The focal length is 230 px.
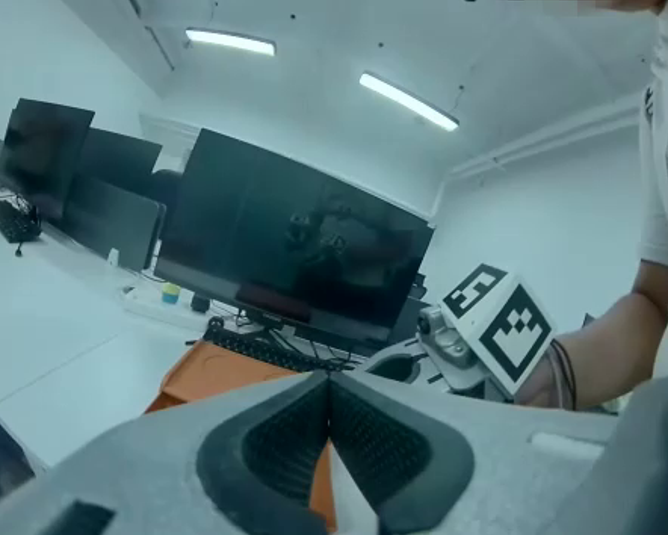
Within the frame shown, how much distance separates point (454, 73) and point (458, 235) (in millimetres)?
2175

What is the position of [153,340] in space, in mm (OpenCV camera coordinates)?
(-387, 160, 401)

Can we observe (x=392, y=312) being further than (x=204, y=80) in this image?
No

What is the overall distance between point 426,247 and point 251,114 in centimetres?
365.7

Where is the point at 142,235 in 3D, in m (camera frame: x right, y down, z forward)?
(-0.629, -0.105, 0.613)

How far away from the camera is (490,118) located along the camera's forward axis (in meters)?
2.31

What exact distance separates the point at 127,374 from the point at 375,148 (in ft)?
12.29

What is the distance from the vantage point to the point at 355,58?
2214 mm

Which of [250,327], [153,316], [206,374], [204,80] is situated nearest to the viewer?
[206,374]

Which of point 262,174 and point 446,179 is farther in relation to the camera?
point 446,179

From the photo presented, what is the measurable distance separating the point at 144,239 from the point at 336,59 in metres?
3.16

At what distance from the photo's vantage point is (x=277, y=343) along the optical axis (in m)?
0.59

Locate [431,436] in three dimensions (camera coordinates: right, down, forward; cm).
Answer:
(2.7, 4.6, 5.2)

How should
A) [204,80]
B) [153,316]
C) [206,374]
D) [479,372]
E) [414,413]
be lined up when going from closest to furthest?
1. [414,413]
2. [479,372]
3. [206,374]
4. [153,316]
5. [204,80]

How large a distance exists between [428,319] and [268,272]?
400 mm

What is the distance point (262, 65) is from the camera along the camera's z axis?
101.98 inches

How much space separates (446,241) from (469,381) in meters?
3.73

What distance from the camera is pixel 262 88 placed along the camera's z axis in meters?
2.92

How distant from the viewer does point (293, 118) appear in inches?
120.81

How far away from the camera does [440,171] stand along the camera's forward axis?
342.9 centimetres

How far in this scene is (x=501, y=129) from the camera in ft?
7.79

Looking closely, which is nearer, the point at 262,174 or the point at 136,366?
the point at 136,366

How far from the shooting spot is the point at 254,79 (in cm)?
287.6
